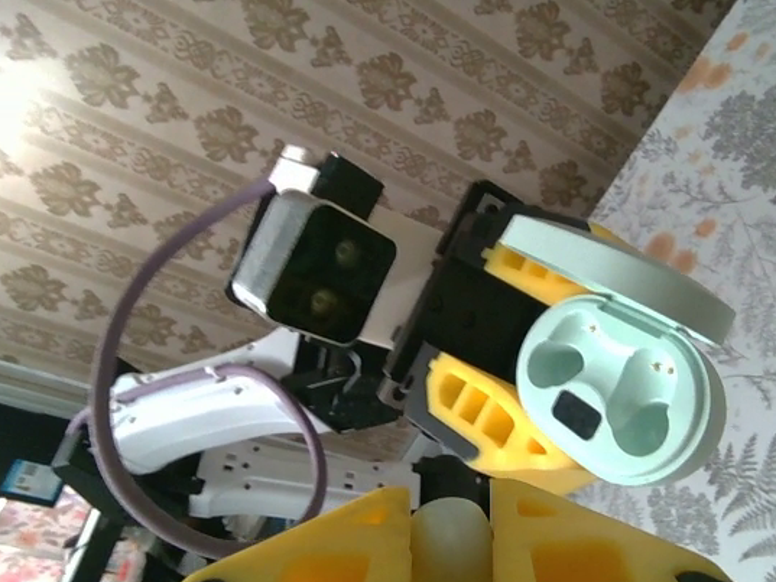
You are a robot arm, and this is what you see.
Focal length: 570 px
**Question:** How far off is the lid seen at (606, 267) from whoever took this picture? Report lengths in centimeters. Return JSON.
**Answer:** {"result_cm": 11.1}

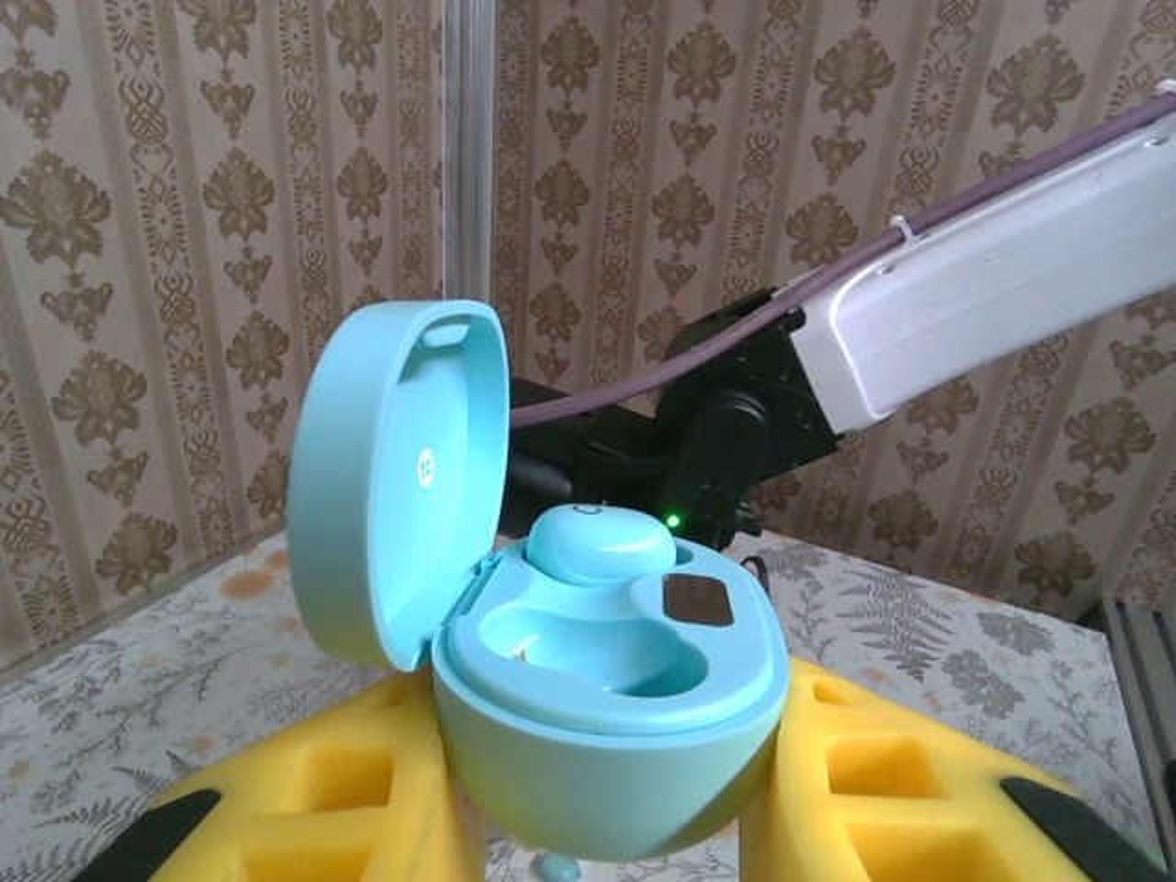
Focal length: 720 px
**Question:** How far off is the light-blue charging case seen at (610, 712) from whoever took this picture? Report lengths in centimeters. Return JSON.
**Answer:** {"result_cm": 6.9}

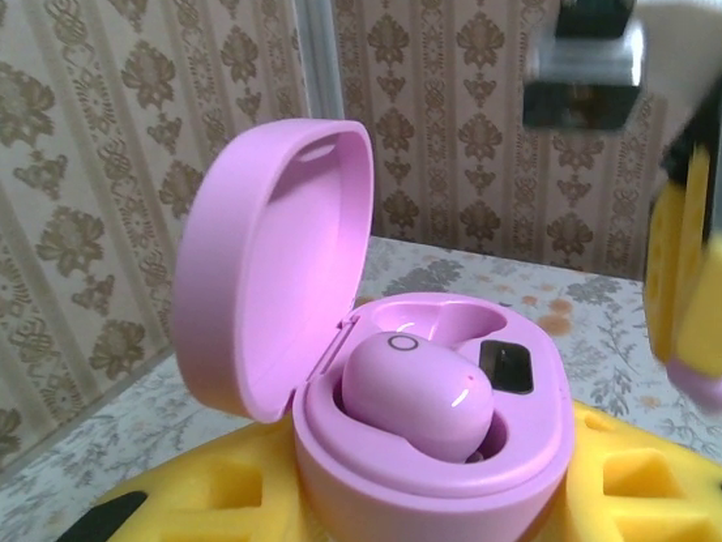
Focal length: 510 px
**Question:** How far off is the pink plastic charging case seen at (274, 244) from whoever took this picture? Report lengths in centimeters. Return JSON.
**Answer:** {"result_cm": 8.0}

